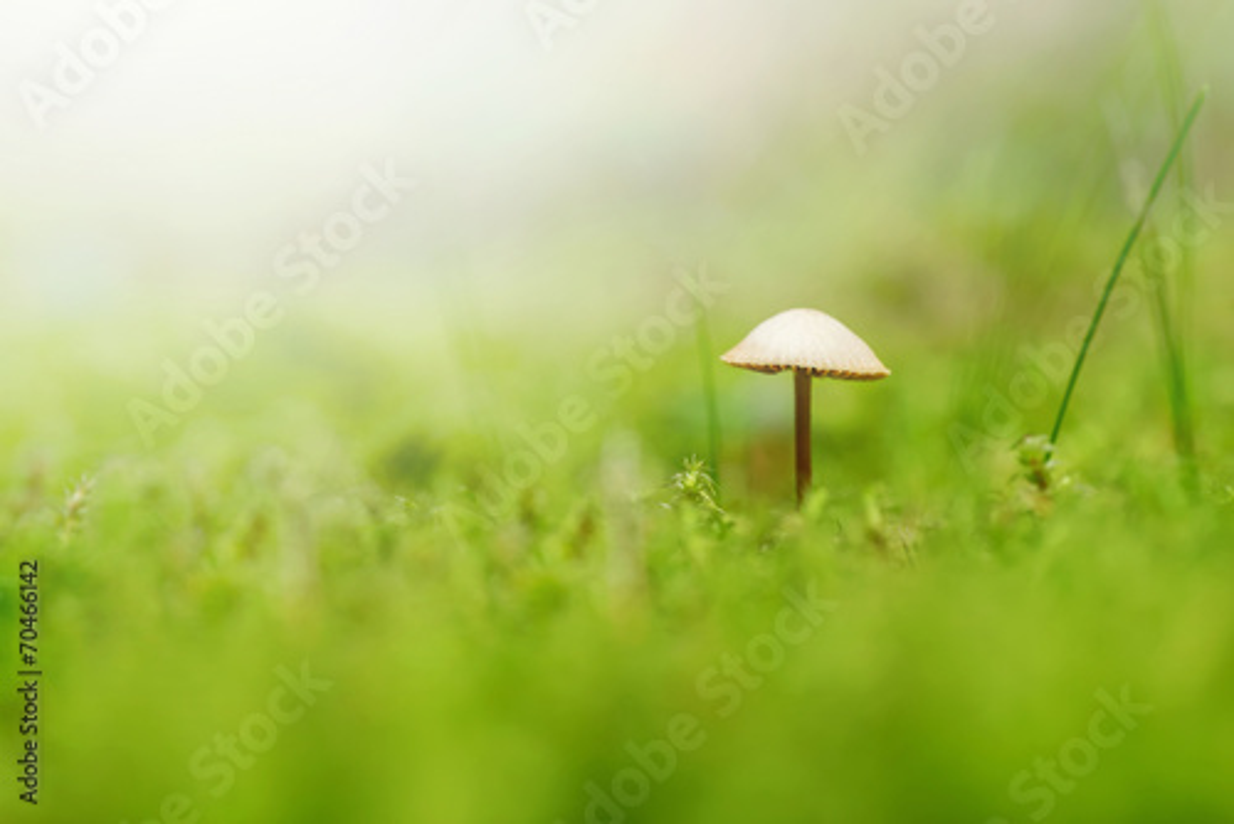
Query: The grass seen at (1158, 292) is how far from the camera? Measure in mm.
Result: approx. 217 mm
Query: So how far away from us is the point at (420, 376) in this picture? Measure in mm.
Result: approx. 301 mm
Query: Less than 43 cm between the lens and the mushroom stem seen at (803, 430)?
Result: yes
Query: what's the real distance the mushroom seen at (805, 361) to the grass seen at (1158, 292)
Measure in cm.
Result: approx. 5.2 cm
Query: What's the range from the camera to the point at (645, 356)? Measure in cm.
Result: approx. 30.2 cm
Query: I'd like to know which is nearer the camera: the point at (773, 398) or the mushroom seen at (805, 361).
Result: the mushroom seen at (805, 361)
